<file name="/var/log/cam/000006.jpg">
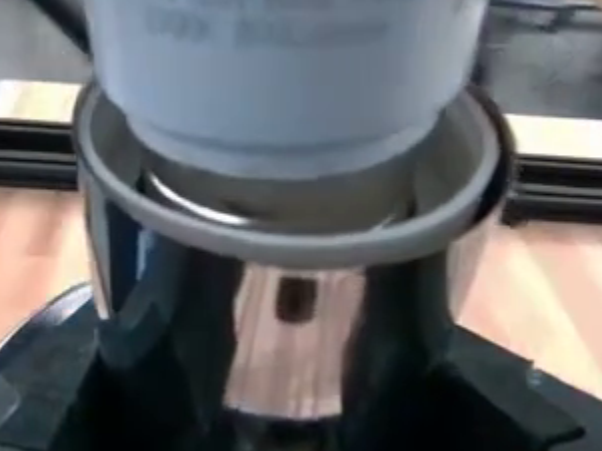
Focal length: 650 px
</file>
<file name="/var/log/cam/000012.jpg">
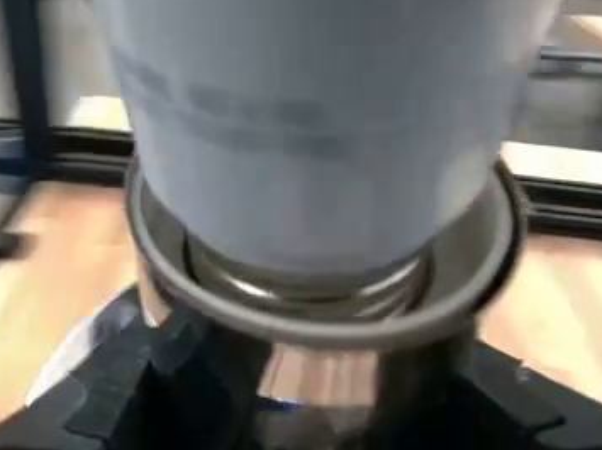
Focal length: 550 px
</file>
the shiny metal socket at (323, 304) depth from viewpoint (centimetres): 6.4
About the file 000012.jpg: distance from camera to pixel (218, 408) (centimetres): 7.1
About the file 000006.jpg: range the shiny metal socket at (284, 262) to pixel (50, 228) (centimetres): 42.6
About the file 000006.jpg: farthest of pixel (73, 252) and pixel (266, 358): pixel (73, 252)
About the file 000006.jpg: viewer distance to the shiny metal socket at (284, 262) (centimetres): 5.9
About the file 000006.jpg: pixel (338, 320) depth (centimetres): 6.3
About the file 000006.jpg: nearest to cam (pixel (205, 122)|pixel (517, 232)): pixel (205, 122)
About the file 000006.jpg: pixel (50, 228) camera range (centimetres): 44.6
